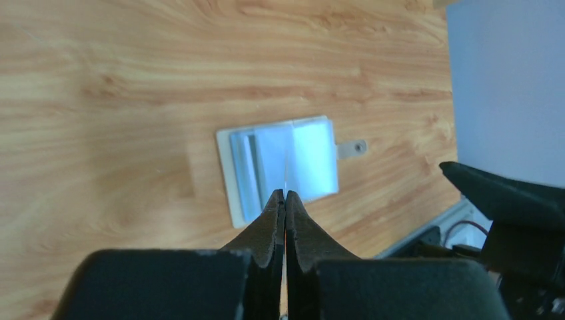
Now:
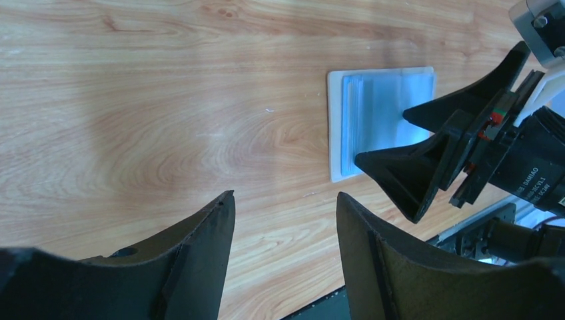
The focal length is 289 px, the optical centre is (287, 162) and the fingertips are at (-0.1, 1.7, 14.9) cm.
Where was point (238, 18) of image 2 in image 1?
[121, 96]
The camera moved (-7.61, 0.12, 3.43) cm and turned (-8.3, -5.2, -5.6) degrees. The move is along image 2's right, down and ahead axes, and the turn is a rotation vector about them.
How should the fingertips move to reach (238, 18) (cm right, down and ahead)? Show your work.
In image 1: (121, 96)
Lens distortion: small
Without the rotation = (121, 96) rotated by (8.3, 5.2, 5.6) degrees = (156, 39)
Disparity in x = 156 - 238 = -82 px
Pixels from centre = 156 - 287 = -131 px
Depth = (focal length · move right - pixels from centre · move ahead) / disparity = (289 · (-7.61) - (-131) · 3.43) / (-82) = (-2199.29 - (-449.33)) / (-82) = -1749.96 / (-82) = 21.3 cm
Right of the camera ≈ -3.6 cm
Down from the camera ≈ -10.8 cm
From the fingertips = (right, down, depth) - fingertips = (-3.6, -10.8, 21.3) - (-0.1, 1.7, 14.9) = (-3.5, -12.5, 6.4) cm
If I closed now, would that point be between the fingertips? no
